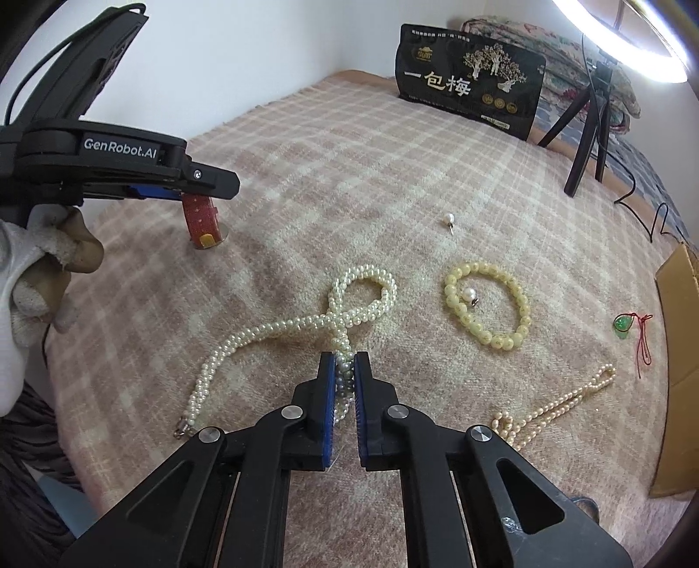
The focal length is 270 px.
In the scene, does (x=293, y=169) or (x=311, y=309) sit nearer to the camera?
(x=311, y=309)

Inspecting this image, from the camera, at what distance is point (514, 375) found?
12.2 centimetres

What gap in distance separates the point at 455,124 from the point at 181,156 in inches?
13.89

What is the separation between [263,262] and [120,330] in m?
0.132

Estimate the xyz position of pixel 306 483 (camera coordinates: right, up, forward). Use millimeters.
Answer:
(-18, -91, 103)

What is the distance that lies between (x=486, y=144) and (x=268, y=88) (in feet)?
1.211

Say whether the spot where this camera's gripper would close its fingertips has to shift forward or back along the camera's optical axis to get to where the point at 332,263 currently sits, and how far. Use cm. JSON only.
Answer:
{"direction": "forward", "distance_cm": 4.1}

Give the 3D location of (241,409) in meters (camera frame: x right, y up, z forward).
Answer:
(-0.054, -0.063, 0.125)

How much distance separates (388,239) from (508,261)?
89mm

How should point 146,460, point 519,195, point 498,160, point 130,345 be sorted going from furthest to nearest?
point 498,160
point 519,195
point 130,345
point 146,460

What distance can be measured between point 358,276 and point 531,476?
0.139m

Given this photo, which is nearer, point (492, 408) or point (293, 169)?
point (492, 408)

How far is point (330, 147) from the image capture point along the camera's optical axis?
0.256 metres

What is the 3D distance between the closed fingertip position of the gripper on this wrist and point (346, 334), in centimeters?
2.0

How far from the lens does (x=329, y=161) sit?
23.8 cm

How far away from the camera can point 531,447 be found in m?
0.099

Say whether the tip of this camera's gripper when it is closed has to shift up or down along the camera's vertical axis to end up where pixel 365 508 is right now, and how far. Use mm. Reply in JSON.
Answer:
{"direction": "down", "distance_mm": 65}

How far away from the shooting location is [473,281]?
0.158 meters

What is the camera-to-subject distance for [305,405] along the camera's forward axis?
82 millimetres

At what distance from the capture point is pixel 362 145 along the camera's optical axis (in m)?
0.256

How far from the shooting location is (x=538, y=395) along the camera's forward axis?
114 mm

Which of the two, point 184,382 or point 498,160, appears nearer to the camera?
point 184,382

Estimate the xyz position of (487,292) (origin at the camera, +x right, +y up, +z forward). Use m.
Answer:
(0.091, -0.001, 0.153)

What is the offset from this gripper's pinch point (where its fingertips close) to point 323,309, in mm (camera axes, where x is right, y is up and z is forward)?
(-13, 26, 24)

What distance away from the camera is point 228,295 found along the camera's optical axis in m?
0.163

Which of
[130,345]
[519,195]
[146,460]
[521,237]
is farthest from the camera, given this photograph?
[519,195]

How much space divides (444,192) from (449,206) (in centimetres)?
1.9
